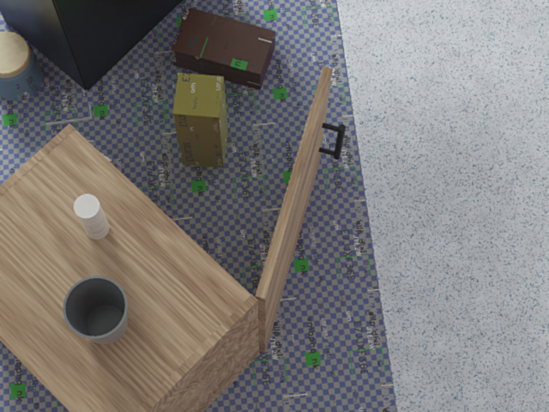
The box at pixel column 201, row 119 or the cylinder at pixel column 91, row 216, farther from camera?
The box.
Answer this for the image: the spot at column 129, row 348 closer to the camera than the spot at column 366, row 270? Return a boolean.
True
How far back from the lens is the cup at pixel column 97, row 309? No need to be exact.
~1.3 m.
What's the camera's distance to the spot at column 214, row 323? No need to be exact.
~1.3 m.
which one is more distant the spot at column 527, row 353 or the spot at column 76, row 356
The spot at column 527, row 353.
Estimate depth: the spot at column 17, row 45. No need to be exact.
~1.7 m.
